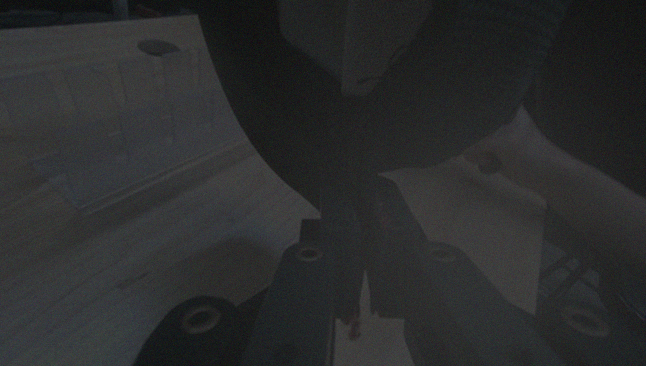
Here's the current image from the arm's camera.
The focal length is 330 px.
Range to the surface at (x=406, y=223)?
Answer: ~8.2 centimeters.
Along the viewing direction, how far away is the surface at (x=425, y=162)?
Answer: ~9.8 centimeters.
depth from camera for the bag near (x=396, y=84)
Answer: ~7.7 centimeters.
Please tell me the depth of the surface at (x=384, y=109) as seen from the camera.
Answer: ~8.1 centimeters.
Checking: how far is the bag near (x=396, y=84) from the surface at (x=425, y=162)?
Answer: ~3.0 centimeters.
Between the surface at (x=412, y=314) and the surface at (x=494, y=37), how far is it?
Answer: ~6.5 centimeters.
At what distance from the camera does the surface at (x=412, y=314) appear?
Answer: ~8.1 centimeters.
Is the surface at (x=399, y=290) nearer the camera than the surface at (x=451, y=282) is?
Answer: No.
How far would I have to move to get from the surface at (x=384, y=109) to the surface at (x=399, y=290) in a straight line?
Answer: ~4.6 centimeters.
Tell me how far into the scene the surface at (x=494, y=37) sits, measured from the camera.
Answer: ~6.7 centimeters.
